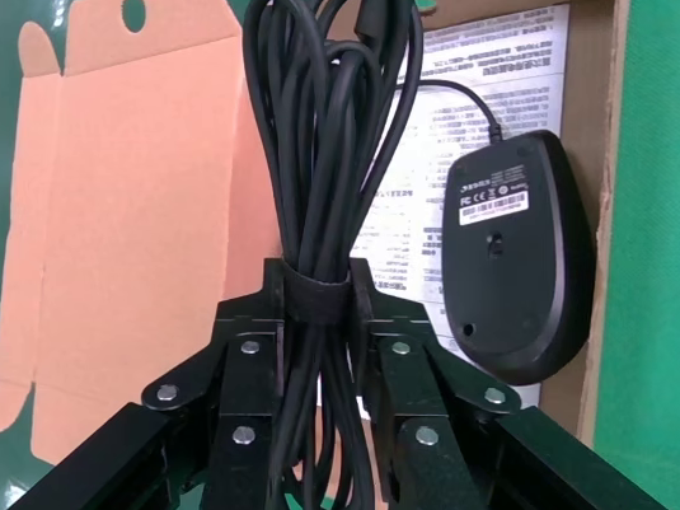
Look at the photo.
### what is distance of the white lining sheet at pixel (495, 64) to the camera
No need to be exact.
0.26 m

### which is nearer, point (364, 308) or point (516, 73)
point (364, 308)

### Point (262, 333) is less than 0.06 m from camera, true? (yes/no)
no

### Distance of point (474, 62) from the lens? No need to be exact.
0.27 m

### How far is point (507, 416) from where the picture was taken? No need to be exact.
0.11 m

